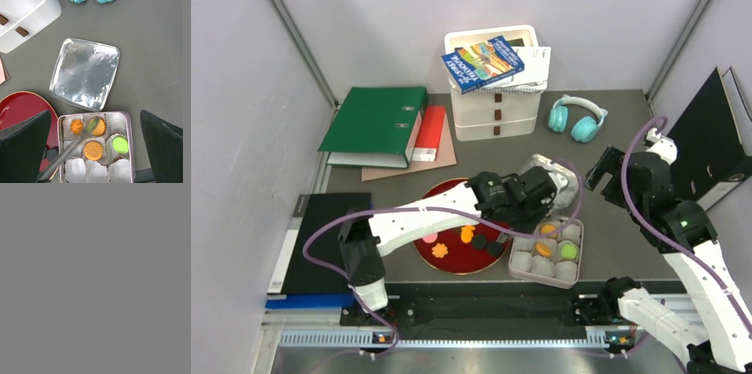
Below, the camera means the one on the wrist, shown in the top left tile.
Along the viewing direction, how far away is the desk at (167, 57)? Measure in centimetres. About 36.2 centimetres
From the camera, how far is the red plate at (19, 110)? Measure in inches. About 20.2 inches
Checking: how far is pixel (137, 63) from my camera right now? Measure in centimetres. About 38.8 centimetres
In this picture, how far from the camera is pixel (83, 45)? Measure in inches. About 17.6 inches
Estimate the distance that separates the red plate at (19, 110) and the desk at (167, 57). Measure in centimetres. About 48.2 centimetres
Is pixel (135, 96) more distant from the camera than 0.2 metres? Yes
